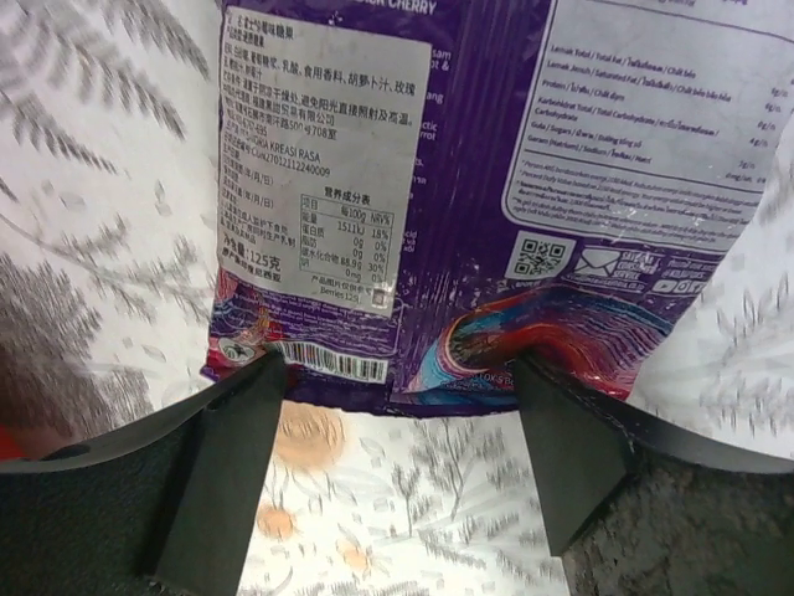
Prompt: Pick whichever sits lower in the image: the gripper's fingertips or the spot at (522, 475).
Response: In the image, the spot at (522, 475) appears lower than the gripper's fingertips.

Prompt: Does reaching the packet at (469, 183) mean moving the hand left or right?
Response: Pretty sure it's right.

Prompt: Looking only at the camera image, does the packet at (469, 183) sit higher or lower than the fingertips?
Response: The packet at (469, 183) is higher in the camera image.

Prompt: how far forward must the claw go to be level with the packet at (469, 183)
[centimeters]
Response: Roughly 0.9 centimeters ahead of the tips.

